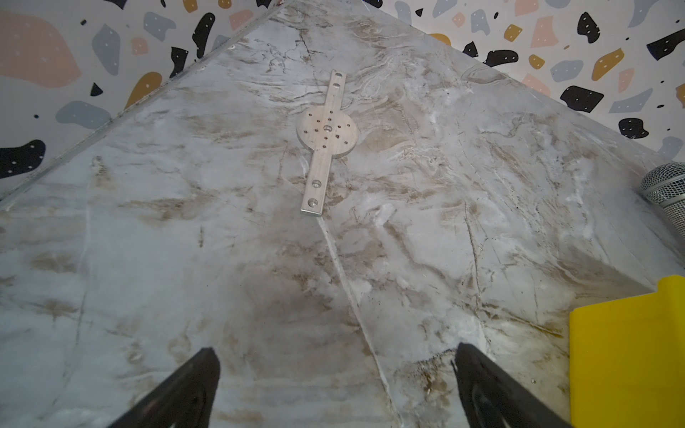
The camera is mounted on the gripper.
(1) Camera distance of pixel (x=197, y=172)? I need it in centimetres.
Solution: 21.0 cm
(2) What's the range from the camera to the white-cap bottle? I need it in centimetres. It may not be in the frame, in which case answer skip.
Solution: skip
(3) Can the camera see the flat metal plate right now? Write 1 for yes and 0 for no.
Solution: 1
